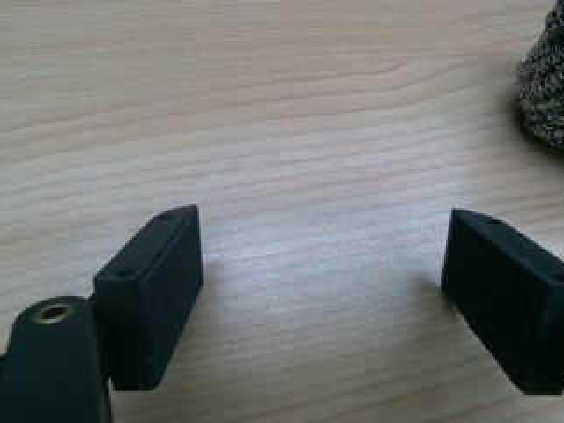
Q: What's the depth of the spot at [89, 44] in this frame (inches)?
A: 6 inches
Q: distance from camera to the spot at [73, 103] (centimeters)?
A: 14 centimeters
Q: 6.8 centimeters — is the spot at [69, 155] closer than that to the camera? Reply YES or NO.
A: NO
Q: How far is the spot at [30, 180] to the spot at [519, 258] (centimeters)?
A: 14 centimeters
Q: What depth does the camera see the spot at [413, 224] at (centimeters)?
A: 12 centimeters
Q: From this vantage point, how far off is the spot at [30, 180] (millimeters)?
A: 124 millimeters
